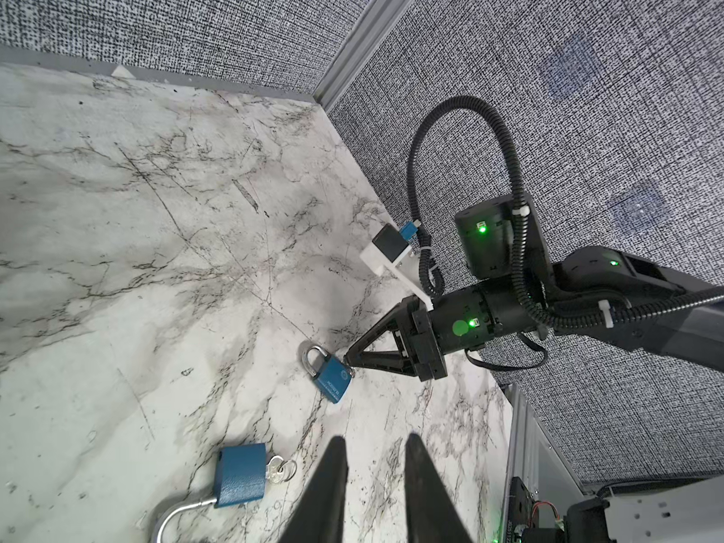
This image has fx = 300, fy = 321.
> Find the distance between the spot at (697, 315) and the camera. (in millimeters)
217 mm
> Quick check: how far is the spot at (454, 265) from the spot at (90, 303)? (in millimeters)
581 mm
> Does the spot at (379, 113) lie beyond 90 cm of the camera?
No
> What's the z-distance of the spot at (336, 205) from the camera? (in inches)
20 in
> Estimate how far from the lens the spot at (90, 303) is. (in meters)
0.23 m
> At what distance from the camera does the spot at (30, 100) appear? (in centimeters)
27 cm
